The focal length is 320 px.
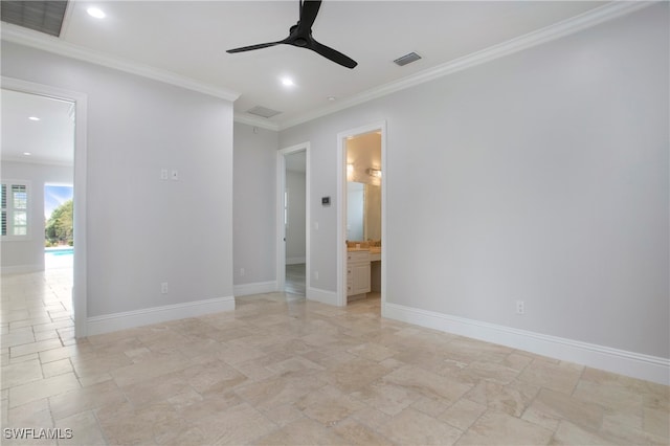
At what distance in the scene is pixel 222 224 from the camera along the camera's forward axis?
4.53 m

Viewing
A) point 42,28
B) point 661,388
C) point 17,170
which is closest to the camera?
point 661,388

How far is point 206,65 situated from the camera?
3.73 metres

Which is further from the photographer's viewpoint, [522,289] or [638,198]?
[522,289]

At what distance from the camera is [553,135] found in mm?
2951

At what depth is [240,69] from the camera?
12.5 ft

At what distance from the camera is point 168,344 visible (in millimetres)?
3248

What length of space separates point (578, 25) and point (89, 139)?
16.2 feet

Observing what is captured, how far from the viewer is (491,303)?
333 cm

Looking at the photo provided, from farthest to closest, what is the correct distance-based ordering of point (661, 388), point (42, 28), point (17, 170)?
1. point (17, 170)
2. point (42, 28)
3. point (661, 388)

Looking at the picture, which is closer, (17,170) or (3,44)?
(3,44)

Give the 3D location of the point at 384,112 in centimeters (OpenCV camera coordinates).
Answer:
(67, -149, 432)

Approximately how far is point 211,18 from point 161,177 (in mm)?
2012

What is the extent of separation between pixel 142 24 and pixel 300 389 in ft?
11.4

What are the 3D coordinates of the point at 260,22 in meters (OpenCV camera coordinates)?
(-0.68, -1.81, 2.89)

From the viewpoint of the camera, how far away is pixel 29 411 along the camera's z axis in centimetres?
206

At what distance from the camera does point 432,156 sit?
12.5 feet

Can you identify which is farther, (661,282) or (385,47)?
(385,47)

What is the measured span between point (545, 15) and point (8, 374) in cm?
538

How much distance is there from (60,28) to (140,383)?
3309mm

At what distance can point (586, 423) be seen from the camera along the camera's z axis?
77.1 inches

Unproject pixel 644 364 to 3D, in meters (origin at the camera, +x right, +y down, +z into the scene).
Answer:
(2.43, 1.11, 2.52)

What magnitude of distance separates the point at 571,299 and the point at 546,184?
106cm
